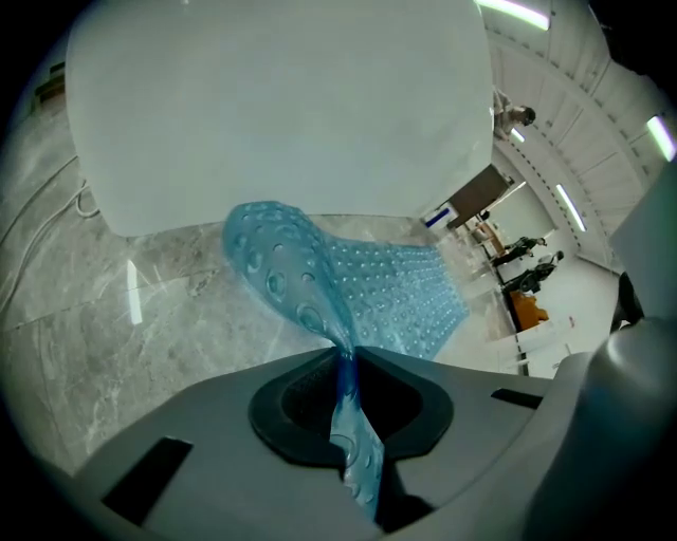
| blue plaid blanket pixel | can't see any blue plaid blanket |
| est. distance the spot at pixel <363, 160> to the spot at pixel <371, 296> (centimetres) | 31.6 |
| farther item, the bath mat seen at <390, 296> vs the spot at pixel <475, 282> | spot at pixel <475, 282> |
